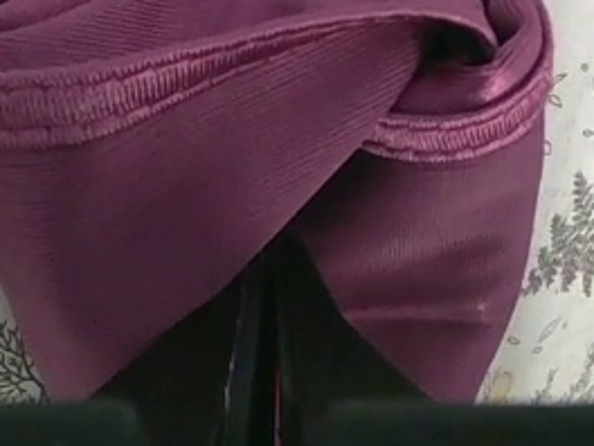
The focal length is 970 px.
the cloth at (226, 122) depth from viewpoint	4.4 inches.
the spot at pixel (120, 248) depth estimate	4.5 inches.
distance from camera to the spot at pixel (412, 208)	5.4 inches.
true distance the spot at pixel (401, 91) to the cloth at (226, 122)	1.0 inches.
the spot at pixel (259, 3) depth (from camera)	4.4 inches.
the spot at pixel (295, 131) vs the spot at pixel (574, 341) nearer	The spot at pixel (295, 131).
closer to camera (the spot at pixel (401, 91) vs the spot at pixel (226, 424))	The spot at pixel (226, 424).
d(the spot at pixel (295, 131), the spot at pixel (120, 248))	1.0 inches.
